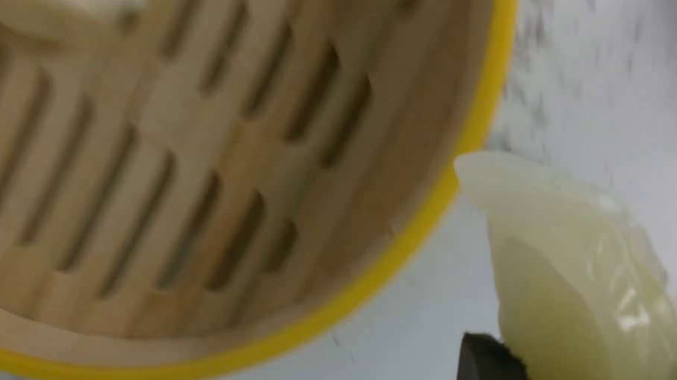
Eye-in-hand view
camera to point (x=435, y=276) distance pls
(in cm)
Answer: 25.1 centimetres
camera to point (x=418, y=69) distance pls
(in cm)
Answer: 20.6 centimetres
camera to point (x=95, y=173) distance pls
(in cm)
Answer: 21.2 centimetres
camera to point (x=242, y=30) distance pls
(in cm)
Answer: 21.2 centimetres
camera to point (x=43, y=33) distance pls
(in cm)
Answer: 20.6 centimetres
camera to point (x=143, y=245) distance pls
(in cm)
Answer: 21.5 centimetres
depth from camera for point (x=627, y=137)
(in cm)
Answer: 25.1 centimetres
